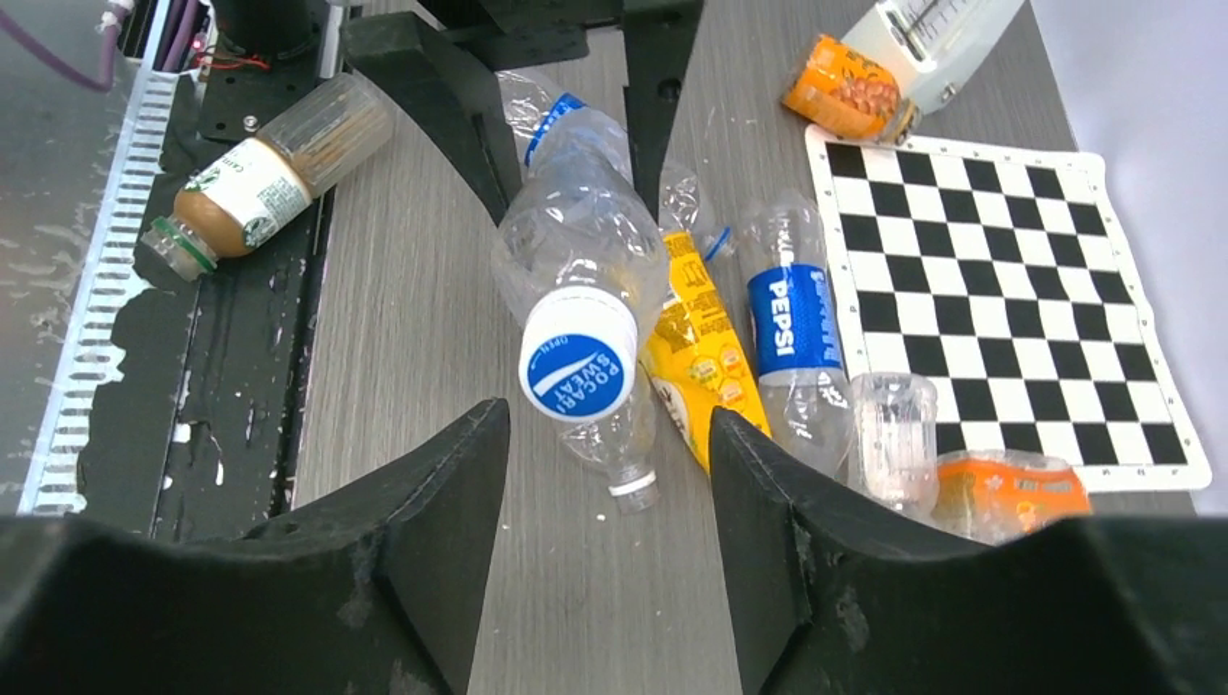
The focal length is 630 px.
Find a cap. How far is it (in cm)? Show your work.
Location: (581, 333)
Endpoints: (573, 420), (583, 287)
Size in the image = sqrt((583 - 573)**2 + (420 - 287)**2) = 133 px
Real size ~ 3.5 cm
Depth = focal length * real size / size in the image = 630 * 3.5 / 133 = 16.6 cm
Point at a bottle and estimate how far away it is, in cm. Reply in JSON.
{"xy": [258, 187], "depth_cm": 38.3}
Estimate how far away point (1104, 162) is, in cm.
63.3
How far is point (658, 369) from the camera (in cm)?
41.7
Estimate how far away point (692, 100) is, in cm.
54.7
